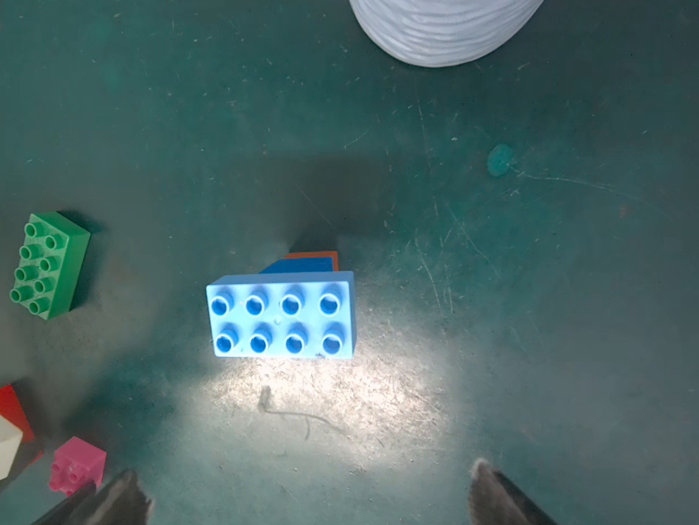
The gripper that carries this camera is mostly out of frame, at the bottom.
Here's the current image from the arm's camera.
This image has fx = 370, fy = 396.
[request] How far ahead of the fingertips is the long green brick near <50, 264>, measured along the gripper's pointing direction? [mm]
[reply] 173 mm
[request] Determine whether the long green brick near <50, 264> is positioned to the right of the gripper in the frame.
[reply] no
